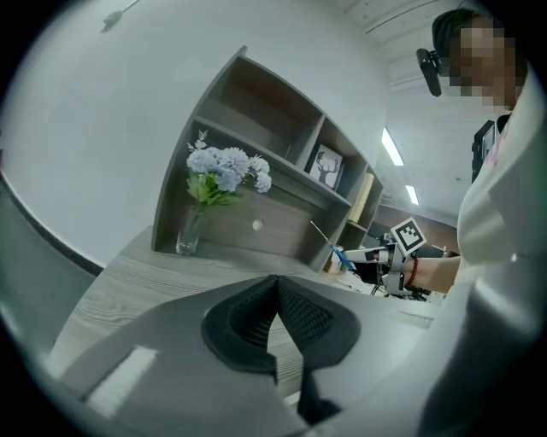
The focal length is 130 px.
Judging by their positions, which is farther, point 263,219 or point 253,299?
point 263,219

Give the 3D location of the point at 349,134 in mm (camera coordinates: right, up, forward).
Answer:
(389, 424, 565)

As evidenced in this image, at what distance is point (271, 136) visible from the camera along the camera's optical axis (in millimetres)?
415

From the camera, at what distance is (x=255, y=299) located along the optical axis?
0.076 m

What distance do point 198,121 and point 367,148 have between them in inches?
34.86

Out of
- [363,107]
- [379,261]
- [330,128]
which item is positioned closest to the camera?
[379,261]

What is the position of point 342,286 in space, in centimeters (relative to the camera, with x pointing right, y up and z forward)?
(29.4, -32.0, 48.9)

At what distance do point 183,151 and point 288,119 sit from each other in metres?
0.375

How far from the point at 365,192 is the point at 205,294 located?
0.623 metres

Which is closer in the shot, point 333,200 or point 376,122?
point 333,200

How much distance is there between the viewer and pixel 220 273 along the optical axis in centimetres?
30.8

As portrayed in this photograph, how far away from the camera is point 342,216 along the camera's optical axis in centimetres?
53.0

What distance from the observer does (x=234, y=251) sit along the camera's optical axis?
453mm

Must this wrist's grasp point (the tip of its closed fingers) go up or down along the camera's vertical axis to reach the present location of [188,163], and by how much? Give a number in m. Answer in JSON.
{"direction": "up", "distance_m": 0.139}

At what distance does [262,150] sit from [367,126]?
79.0 cm

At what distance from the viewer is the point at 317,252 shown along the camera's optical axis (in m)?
0.584

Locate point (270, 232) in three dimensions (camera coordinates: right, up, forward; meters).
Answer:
(-0.022, -0.078, 0.540)

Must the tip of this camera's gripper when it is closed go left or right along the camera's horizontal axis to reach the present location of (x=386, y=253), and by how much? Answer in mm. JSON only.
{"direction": "right", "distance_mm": 227}

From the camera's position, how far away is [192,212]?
0.279 meters

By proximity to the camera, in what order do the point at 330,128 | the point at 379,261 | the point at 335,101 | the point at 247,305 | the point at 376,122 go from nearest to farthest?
the point at 247,305
the point at 379,261
the point at 330,128
the point at 335,101
the point at 376,122

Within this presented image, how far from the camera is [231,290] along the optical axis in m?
0.078

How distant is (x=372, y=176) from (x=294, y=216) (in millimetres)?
396

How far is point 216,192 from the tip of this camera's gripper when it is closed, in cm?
20.8

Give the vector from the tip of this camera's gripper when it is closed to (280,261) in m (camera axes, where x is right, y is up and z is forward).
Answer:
(0.014, -0.148, 0.414)

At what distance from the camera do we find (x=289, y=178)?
47.6 centimetres

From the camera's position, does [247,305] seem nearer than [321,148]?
Yes

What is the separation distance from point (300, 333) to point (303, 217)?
53.2 centimetres
